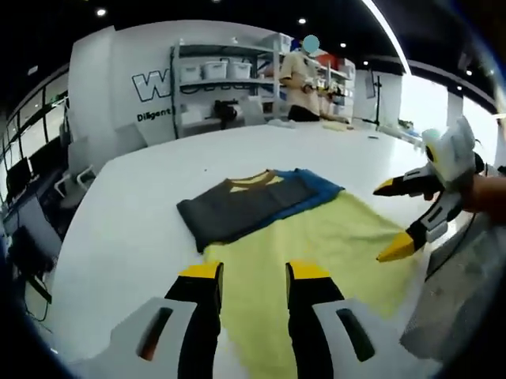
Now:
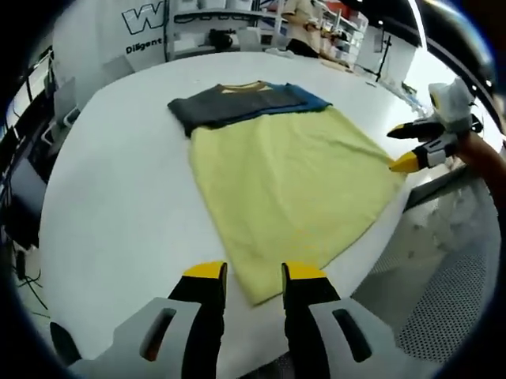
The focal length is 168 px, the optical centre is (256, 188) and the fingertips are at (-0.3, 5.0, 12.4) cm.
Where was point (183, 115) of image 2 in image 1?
[193, 226]
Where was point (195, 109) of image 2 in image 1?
[206, 218]
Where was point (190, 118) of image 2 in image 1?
[202, 232]
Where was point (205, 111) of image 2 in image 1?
[217, 222]
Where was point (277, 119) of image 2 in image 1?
[290, 223]
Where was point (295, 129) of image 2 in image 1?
[309, 233]
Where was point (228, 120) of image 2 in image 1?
[240, 233]
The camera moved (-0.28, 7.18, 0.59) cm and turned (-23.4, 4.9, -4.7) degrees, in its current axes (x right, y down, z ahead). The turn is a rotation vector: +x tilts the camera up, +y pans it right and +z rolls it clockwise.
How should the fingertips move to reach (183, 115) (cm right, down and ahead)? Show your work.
In image 1: (193, 226)
Lens distortion: too large to triangulate
Depth: about 24.9 cm
Right of the camera: about -12.7 cm
Down from the camera: about -12.6 cm
Offset = (right, down, depth) - fingertips = (-12.7, -12.6, 24.9) - (-0.3, 5.0, 12.4) = (-12.4, -17.6, 12.5) cm
Between the fingers? no
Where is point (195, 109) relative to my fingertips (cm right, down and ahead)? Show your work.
In image 1: (206, 218)
Lens distortion: too large to triangulate
Depth: about 26.9 cm
Right of the camera: about -11.3 cm
Down from the camera: about -14.6 cm
Offset = (right, down, depth) - fingertips = (-11.3, -14.6, 26.9) - (-0.3, 5.0, 12.4) = (-11.0, -19.6, 14.5) cm
Between the fingers? no
